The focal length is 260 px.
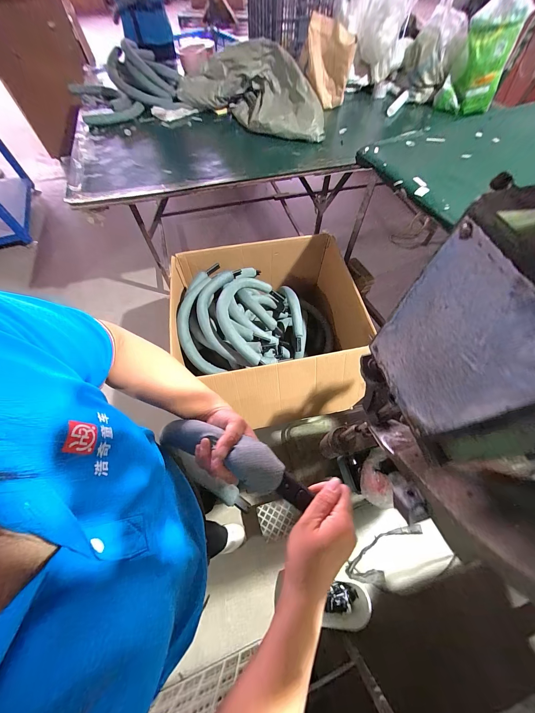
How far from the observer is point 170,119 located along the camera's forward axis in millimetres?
1376

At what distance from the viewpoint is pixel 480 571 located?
42.85 inches

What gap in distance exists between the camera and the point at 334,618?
997 millimetres

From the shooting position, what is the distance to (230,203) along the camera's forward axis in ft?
6.027

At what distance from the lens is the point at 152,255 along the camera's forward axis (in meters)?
1.527

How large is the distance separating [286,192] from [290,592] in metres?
2.116

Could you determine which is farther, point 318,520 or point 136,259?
point 136,259

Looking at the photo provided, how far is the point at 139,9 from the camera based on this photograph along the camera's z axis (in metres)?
1.549

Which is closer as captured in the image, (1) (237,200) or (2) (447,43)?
(2) (447,43)

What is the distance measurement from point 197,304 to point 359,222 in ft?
2.573

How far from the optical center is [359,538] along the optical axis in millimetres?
1134

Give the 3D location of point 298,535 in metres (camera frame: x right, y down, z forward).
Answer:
(0.033, 0.189, 0.274)

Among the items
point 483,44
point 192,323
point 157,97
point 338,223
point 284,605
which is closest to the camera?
point 284,605

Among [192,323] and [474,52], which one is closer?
[192,323]

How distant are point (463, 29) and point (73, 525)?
6.985ft

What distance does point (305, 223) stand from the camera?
6.562 feet

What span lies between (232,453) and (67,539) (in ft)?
0.587

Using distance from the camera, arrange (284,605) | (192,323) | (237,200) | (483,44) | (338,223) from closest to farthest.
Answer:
1. (284,605)
2. (192,323)
3. (483,44)
4. (237,200)
5. (338,223)

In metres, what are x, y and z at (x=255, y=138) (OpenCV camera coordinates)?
(-0.061, -1.111, 1.319)

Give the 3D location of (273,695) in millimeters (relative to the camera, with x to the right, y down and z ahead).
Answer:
(5, 291, 222)

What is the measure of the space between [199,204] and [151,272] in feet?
1.810

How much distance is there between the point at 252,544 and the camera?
1108 mm

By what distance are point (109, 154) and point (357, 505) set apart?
1.986m
